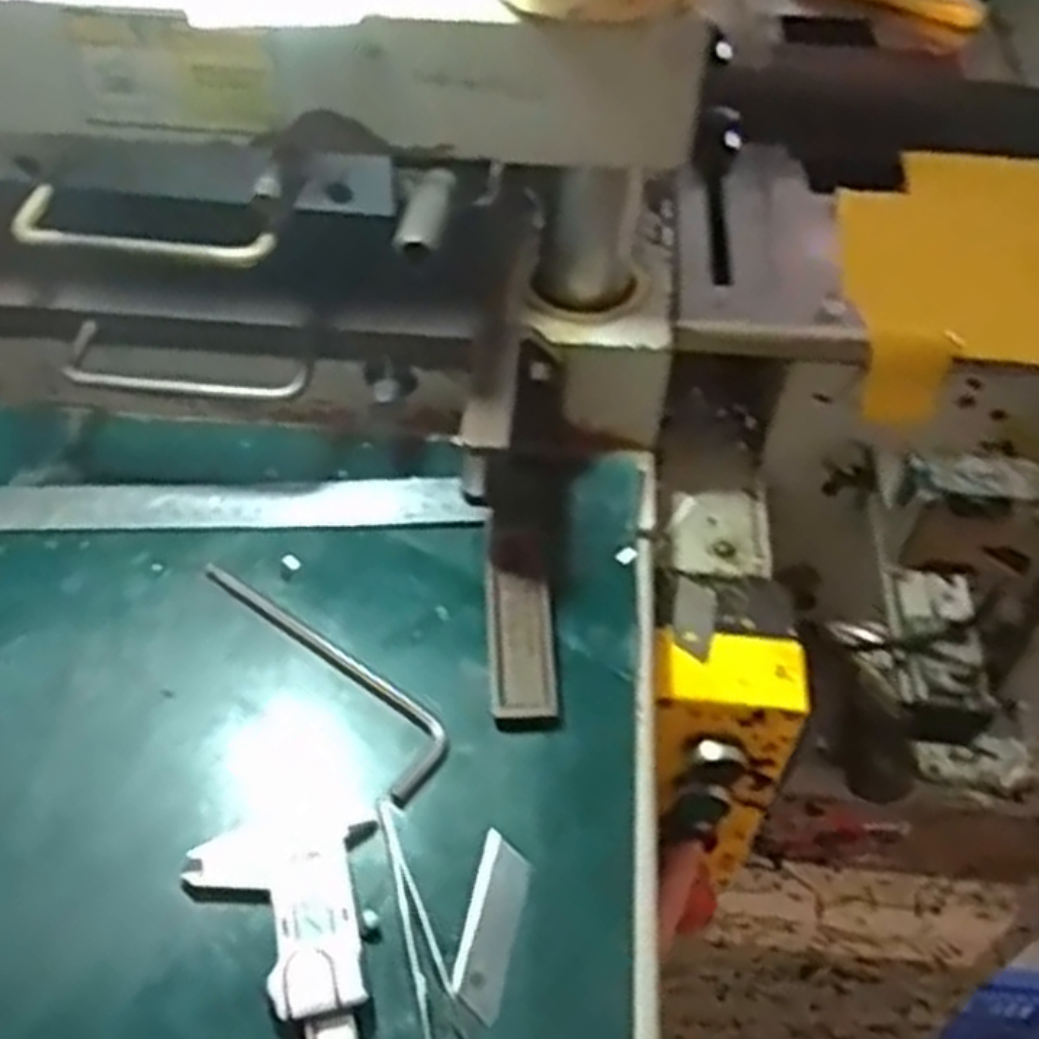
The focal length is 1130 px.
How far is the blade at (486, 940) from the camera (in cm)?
41.6
